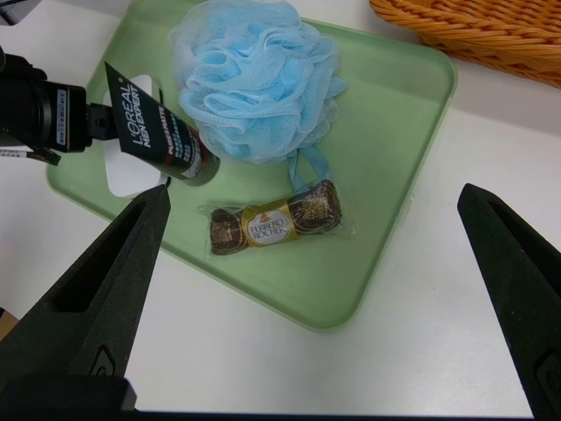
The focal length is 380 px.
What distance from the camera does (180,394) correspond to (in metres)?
0.341

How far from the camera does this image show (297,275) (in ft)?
1.096

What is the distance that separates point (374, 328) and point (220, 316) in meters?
0.138

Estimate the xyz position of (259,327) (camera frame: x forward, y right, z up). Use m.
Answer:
(0.335, -0.019, -0.103)

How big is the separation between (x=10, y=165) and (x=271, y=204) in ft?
1.199

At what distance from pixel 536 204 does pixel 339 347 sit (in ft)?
0.638

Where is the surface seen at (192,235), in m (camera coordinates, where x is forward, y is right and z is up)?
(0.372, -0.086, -0.025)

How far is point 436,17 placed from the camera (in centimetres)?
26.6

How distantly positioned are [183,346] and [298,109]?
0.237 m

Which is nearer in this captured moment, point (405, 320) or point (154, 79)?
point (405, 320)

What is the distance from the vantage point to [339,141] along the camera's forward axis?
1.153ft

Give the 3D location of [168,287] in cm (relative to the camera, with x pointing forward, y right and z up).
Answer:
(36.9, -11.0, -7.5)

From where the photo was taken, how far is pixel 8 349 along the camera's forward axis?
0.208 ft

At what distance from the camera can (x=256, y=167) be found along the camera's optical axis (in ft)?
1.210

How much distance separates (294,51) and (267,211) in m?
0.125

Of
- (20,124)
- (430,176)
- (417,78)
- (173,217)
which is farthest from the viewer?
(173,217)

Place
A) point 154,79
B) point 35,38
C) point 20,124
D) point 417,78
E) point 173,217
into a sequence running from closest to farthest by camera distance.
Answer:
1. point 20,124
2. point 417,78
3. point 173,217
4. point 154,79
5. point 35,38

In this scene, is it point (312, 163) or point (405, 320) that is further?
point (312, 163)

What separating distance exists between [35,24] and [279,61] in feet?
1.425

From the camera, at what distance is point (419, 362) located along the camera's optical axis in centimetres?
29.4

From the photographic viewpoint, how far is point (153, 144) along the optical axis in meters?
0.283

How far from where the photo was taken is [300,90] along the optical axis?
287 mm
